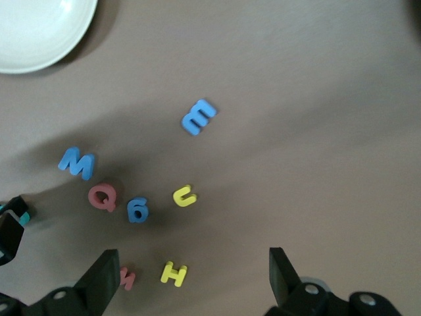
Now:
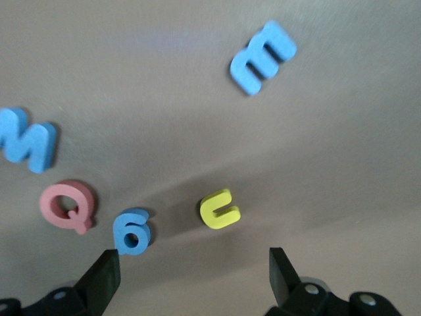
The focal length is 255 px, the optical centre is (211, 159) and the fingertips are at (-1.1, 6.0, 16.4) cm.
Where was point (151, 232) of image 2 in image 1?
[148, 209]
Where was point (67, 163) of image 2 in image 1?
[101, 174]
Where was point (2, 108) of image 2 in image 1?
[68, 148]
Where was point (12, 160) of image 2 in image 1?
[73, 174]
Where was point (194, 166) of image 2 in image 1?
[168, 172]
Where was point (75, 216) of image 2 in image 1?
[107, 202]
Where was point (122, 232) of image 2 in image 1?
[132, 210]
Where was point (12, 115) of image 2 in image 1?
[73, 151]
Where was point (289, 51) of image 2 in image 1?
[212, 113]
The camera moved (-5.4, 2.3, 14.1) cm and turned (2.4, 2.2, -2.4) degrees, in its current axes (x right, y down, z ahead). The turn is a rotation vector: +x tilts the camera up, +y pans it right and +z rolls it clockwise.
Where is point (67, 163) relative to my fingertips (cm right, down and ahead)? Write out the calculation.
Match in image 1: (101, 174)
Lens distortion: small
Corrected for the turn = (101, 174) rotated by (-2.4, -2.2, 2.4) degrees = (88, 180)
Shift in x = 88 - 67 = 21 px
Pixels from centre = 88 - 211 = -123 px
Depth = (focal length × move right - pixels from centre × move ahead) / shift = (255 × (-5.4) - (-123) × 14.1) / 21 = (-1377 - (-1734.3)) / 21 = 357.3 / 21 = 17.0 cm
Right of the camera = (x - centre x) × depth / focal length = (67 - 211) × 17.0 / 255 = -9.6 cm
Down from the camera = (y - centre y) × depth / focal length = (163 - 159) × 17.0 / 255 = 0.3 cm
From the fingertips = (right, down, depth) - fingertips = (-9.6, 0.3, 17.0) - (-1.1, 6.0, 16.4) = (-8.5, -5.7, 0.6) cm
Is that point where the fingertips would close? no
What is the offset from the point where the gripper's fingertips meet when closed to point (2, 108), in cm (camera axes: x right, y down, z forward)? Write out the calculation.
Match in image 1: (68, 148)
Lens distortion: small
Corrected for the turn = (68, 148) rotated by (-2.4, -2.2, 2.4) degrees = (55, 152)
Shift in x = 55 - 2 = 53 px
Pixels from centre = 55 - 211 = -156 px
Depth = (focal length × move right - pixels from centre × move ahead) / shift = (255 × (-5.4) - (-156) × 14.1) / 53 = (-1377 - (-2199.6)) / 53 = 822.6 / 53 = 15.5 cm
Right of the camera ≈ -12.9 cm
Down from the camera ≈ -3.1 cm
From the fingertips = (right, down, depth) - fingertips = (-12.9, -3.1, 15.5) - (-1.1, 6.0, 16.4) = (-11.8, -9.1, -0.9) cm
Is that point where the fingertips would close? no
